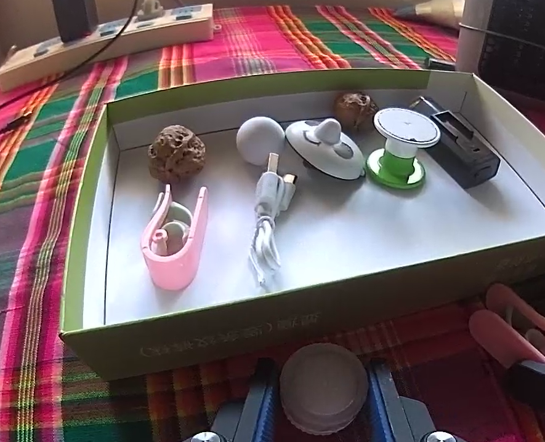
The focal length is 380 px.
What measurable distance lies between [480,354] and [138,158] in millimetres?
201

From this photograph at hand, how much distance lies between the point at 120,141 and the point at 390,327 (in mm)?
180

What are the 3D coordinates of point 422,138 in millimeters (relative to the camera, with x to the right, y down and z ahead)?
(70, -42, 169)

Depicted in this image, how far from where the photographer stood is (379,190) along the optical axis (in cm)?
18.8

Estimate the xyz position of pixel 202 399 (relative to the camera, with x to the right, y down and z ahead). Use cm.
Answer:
(-2.5, 6.0, 11.9)

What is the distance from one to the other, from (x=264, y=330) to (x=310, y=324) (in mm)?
16

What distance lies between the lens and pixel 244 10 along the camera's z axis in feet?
1.462

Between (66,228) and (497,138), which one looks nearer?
(66,228)

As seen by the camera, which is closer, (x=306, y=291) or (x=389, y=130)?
(x=306, y=291)

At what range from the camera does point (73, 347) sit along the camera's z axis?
0.329ft

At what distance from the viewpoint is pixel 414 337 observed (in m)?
0.132

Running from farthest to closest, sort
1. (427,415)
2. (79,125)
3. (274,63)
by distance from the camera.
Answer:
(274,63) > (79,125) > (427,415)

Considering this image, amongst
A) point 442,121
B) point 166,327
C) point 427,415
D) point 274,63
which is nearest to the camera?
point 427,415

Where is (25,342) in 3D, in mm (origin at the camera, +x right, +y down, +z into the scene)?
(-110, 47, 134)

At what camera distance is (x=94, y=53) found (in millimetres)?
340

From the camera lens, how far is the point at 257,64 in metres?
0.296

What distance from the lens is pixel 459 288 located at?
0.432ft

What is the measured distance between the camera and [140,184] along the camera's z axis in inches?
7.63

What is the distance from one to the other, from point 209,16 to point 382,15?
0.248 metres

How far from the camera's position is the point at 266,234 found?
0.508ft

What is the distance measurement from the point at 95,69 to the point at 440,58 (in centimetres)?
34.8

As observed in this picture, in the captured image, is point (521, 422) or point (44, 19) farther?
point (44, 19)

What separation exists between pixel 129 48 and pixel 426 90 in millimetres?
292
